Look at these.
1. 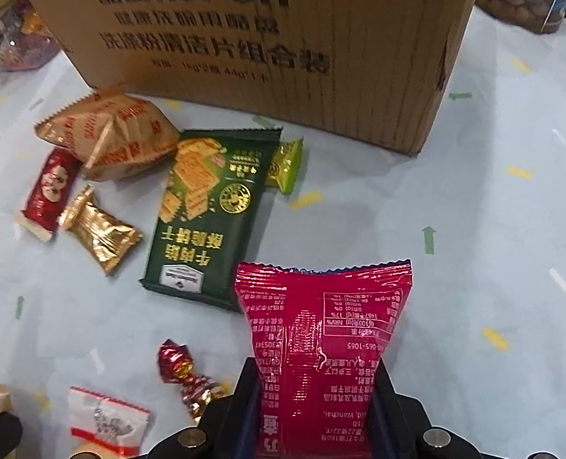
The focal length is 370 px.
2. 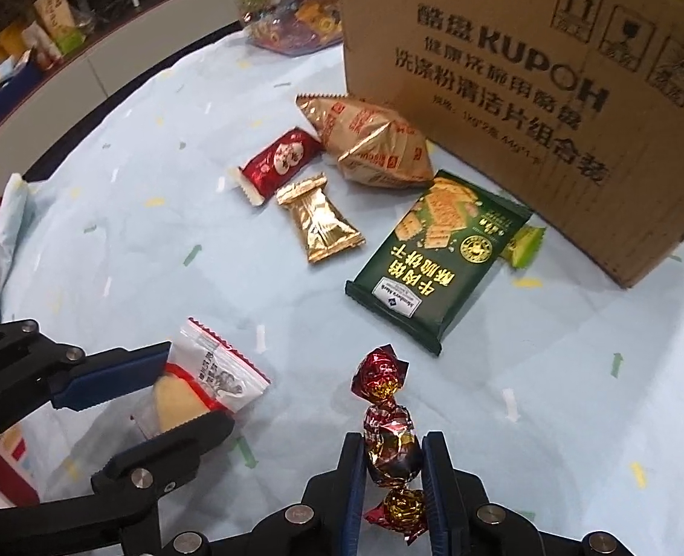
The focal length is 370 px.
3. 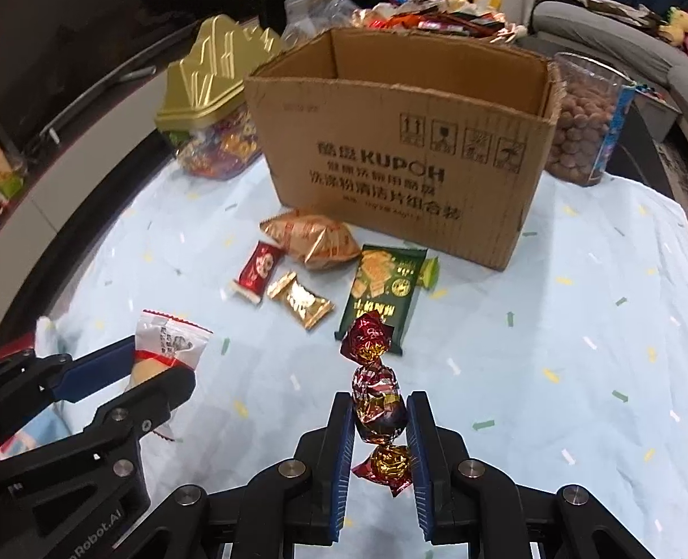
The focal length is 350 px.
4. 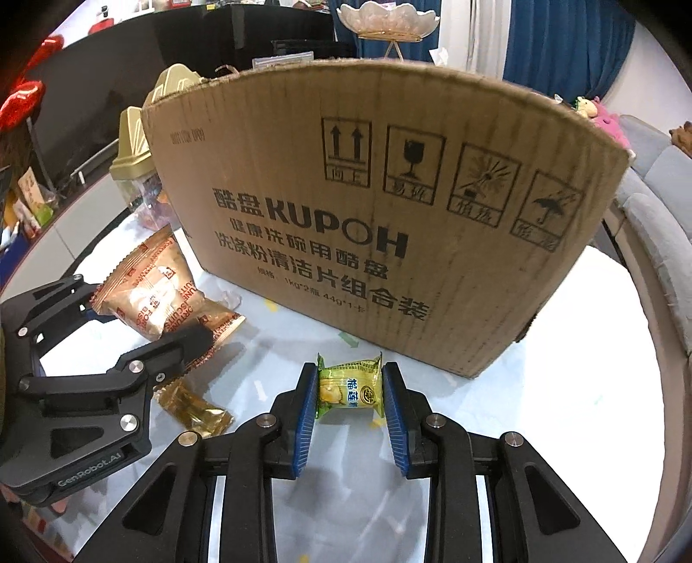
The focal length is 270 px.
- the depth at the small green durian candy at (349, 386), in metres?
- 0.114 m
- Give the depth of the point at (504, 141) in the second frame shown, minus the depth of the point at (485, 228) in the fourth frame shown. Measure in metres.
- 0.101 m
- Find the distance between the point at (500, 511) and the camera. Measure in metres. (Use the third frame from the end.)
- 0.067 m
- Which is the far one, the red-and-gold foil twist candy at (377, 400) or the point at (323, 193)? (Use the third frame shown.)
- the point at (323, 193)
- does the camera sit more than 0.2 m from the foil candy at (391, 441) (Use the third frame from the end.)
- no
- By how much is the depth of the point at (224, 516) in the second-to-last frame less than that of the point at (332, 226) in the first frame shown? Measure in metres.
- 0.112 m
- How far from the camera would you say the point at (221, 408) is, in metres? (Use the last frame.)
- 0.140 m
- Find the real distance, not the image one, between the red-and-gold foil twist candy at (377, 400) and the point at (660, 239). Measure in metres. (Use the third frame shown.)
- 0.394 m
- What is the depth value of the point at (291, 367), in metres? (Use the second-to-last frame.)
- 0.260 m
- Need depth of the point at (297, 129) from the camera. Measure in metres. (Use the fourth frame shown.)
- 0.076 m
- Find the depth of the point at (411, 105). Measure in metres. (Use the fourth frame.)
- 0.056 m
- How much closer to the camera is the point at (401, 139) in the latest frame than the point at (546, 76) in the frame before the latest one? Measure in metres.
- 0.173 m
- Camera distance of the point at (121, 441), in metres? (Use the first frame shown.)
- 0.141 m
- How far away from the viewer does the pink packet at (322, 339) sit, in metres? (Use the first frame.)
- 0.097 m
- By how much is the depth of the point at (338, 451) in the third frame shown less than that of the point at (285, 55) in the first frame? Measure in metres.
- 0.066 m
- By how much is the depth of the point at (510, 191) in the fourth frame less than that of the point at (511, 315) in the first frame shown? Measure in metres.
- 0.087 m
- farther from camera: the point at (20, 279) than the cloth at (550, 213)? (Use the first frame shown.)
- yes
